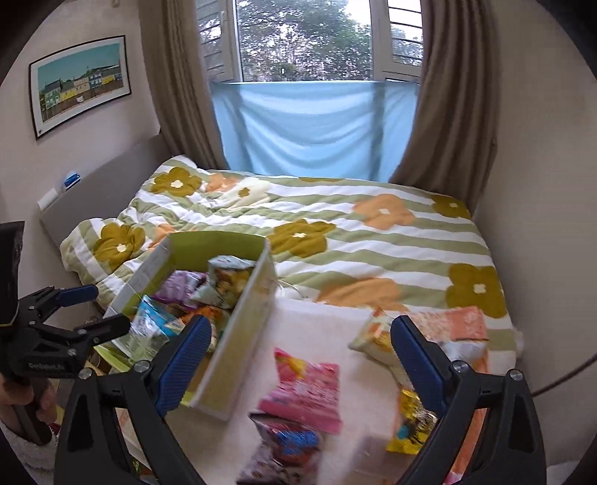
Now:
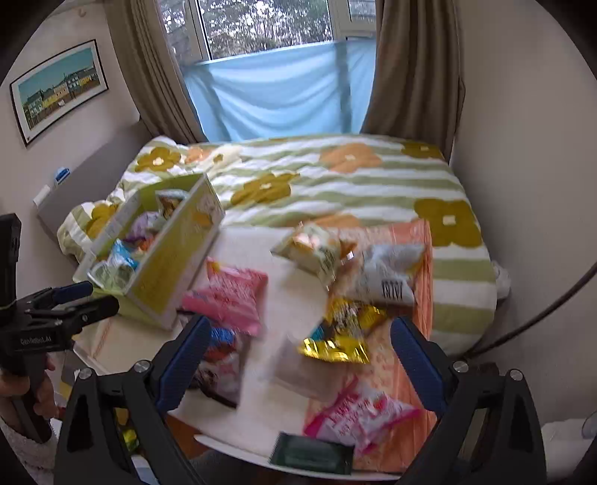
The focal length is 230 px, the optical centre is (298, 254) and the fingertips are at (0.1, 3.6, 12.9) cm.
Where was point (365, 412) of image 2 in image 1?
out of view
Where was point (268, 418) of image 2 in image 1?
out of view
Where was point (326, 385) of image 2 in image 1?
[400, 470]
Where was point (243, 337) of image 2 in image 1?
[323, 435]
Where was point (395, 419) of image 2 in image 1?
out of view
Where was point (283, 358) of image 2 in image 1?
[367, 453]
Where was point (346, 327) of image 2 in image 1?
[427, 424]
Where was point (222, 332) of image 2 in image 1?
[308, 437]
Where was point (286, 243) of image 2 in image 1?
[365, 339]
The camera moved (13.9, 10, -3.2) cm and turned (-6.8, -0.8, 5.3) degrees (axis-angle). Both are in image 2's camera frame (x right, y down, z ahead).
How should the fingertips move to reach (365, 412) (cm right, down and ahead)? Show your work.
Same point in image 1: out of view, so can't triangulate
Estimated depth ≈ 20.4 cm
Right of the camera ≈ 7.5 cm
Down from the camera ≈ 17.5 cm
From the fingertips = (right, down, depth) − fingertips = (7.5, 17.5, 20.4) − (0.1, 3.6, 12.9) = (7.4, 13.9, 7.5) cm
Between the fingers? no
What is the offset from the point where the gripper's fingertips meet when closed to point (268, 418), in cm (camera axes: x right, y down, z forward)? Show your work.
Same point in image 1: out of view, so can't triangulate
Estimated depth ≈ 24.2 cm
Right of the camera ≈ -4.0 cm
Down from the camera ≈ 21.3 cm
From the fingertips = (right, down, depth) − fingertips = (-4.0, 21.3, 24.2) − (0.1, 3.6, 12.9) = (-4.1, 17.7, 11.3) cm
Between the fingers? no
